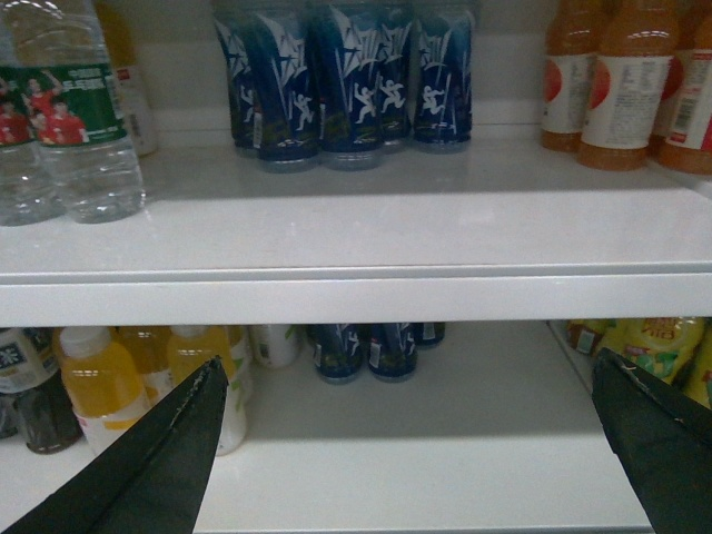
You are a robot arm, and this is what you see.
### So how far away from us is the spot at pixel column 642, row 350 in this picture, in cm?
49.7 cm

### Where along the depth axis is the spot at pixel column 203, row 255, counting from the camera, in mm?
312 mm

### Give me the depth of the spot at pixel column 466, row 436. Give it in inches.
21.2 in

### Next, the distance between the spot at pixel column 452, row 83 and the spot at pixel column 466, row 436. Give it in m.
0.409 m

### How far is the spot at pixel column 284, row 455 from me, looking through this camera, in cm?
51.8 cm

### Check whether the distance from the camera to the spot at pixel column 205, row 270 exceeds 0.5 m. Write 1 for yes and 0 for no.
0

